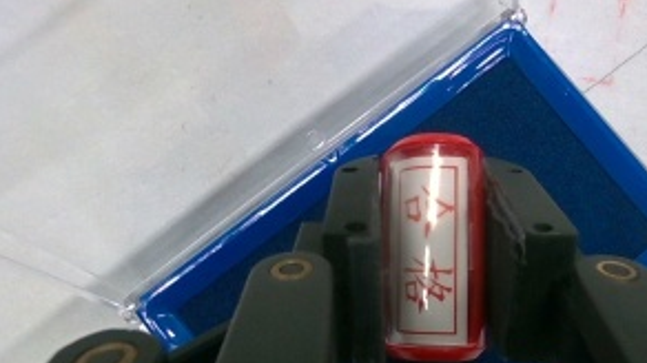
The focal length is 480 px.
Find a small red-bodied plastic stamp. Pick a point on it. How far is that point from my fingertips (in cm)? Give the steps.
Where the fingertips would meet: pixel (415, 225), depth: about 10.8 cm
Small red-bodied plastic stamp: pixel (430, 162), depth: about 10.1 cm
Ahead = object depth - fingertip depth = 10.1 - 10.8 = -0.7 cm
Right of the fingertips: about 0.3 cm
Down from the fingertips: about -1.3 cm
Distance = sqrt(ahead^2 + right^2 + down^2) = sqrt((-0.7)^2 + 0.3^2 + (-1.3)^2) = 1.5 cm
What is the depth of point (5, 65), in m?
0.15
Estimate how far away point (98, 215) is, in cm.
14.5
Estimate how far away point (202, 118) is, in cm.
14.8
